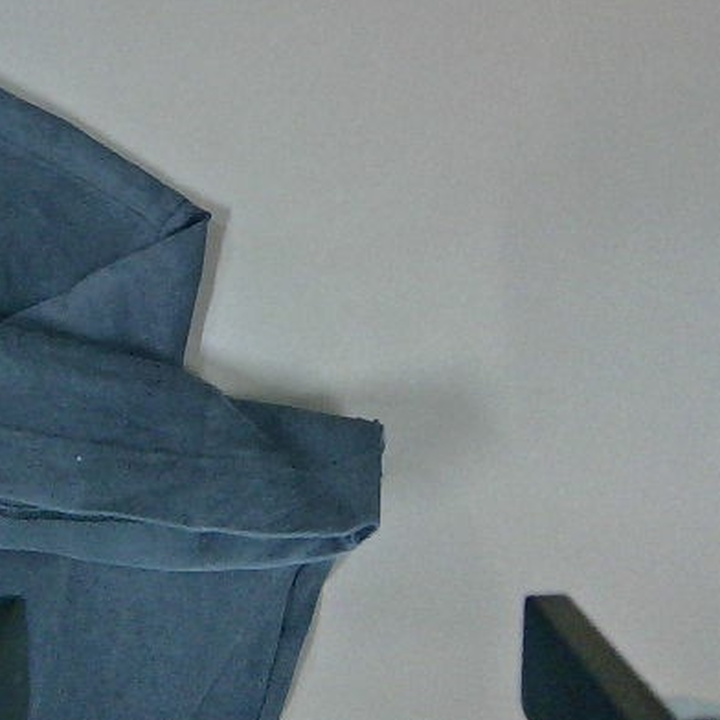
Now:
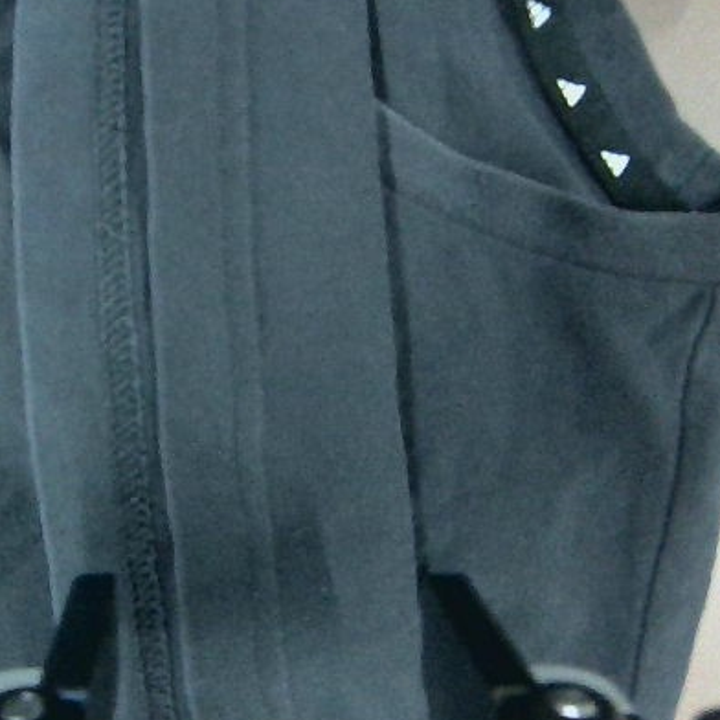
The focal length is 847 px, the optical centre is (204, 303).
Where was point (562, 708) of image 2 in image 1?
on the gripper
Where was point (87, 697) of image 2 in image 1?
on the gripper
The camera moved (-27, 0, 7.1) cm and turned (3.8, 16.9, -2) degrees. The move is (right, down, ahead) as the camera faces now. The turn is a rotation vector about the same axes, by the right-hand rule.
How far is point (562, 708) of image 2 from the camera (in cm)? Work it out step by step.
In image 1: it moves with the camera, so can't triangulate
Depth by eye ≈ 10.3 cm
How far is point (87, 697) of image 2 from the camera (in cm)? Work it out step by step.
In image 1: it moves with the camera, so can't triangulate
Depth by eye ≈ 11.2 cm
